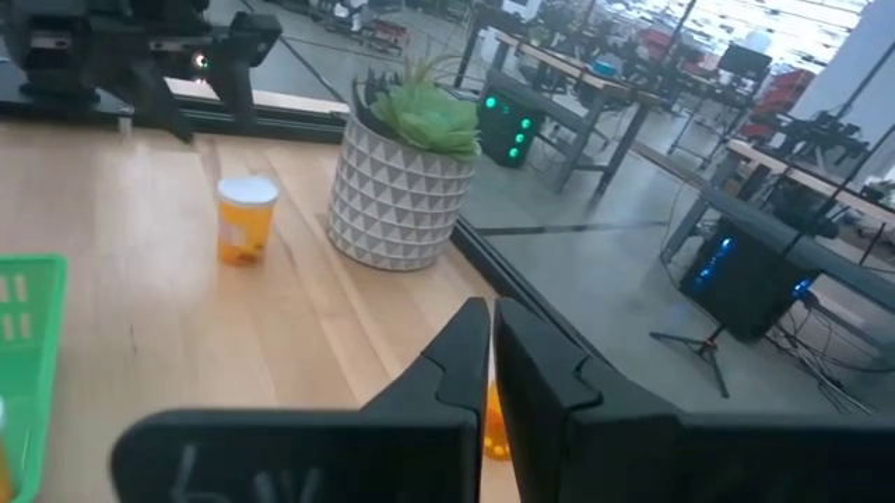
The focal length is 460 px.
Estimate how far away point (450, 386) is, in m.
0.07
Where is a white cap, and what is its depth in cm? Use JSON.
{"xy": [246, 190], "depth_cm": 36.3}
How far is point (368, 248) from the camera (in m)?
0.43
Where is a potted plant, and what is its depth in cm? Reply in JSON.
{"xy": [409, 155], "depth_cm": 38.8}
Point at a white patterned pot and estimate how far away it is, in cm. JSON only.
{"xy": [399, 186], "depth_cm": 40.0}
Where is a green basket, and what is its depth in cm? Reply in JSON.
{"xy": [32, 273], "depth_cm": 24.9}
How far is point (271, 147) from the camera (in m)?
0.60
